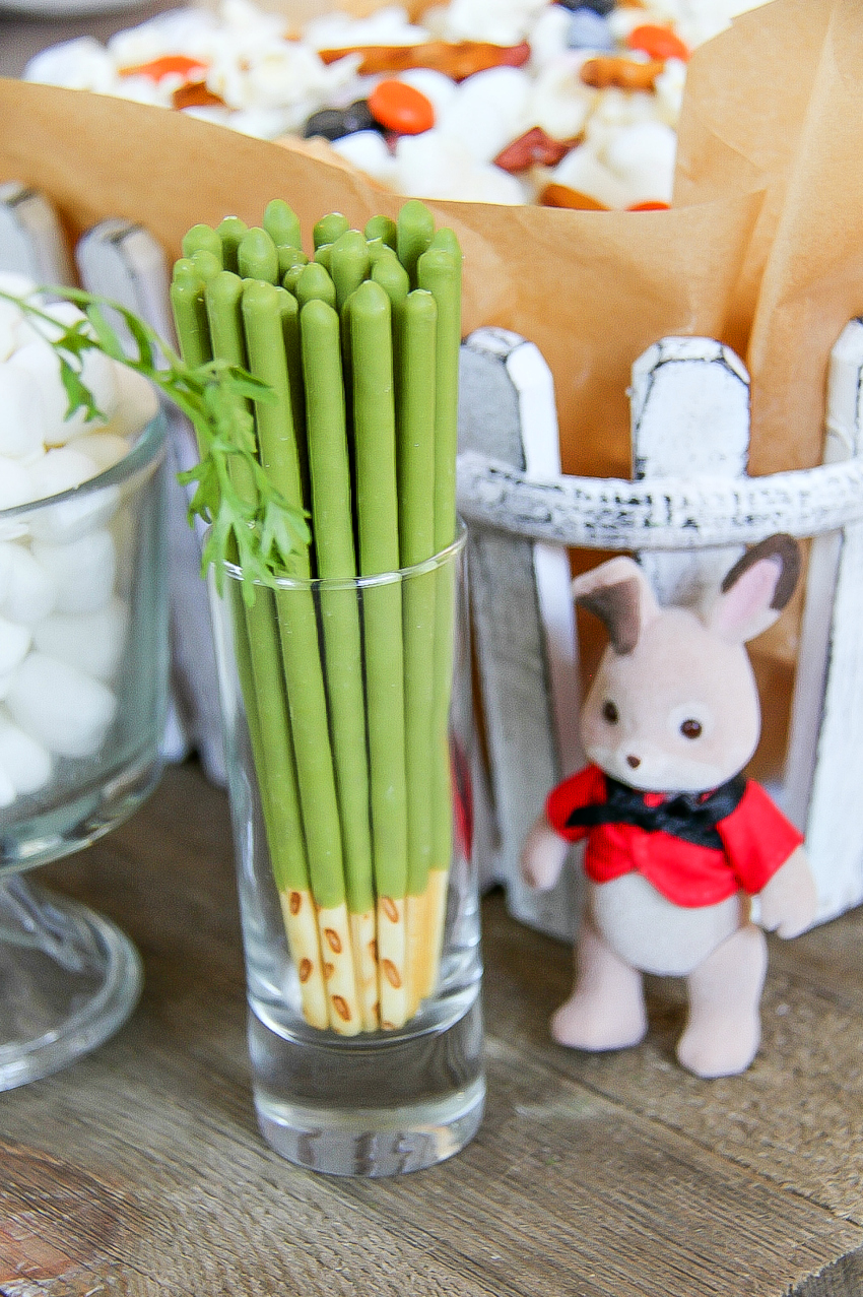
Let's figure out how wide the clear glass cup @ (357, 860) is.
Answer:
40 mm
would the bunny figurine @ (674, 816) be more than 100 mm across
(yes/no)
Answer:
no
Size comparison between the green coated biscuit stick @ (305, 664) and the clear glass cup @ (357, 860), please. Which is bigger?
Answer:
the green coated biscuit stick
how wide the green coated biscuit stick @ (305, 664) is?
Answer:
6 mm
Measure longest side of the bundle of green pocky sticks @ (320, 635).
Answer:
132 mm
